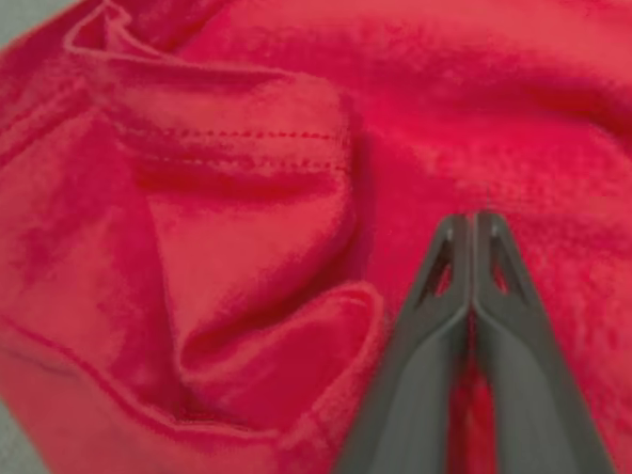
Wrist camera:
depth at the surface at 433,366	0.07 m
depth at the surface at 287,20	0.12 m
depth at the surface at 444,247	0.09 m
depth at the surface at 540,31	0.10 m
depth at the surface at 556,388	0.06 m
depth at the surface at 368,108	0.12 m
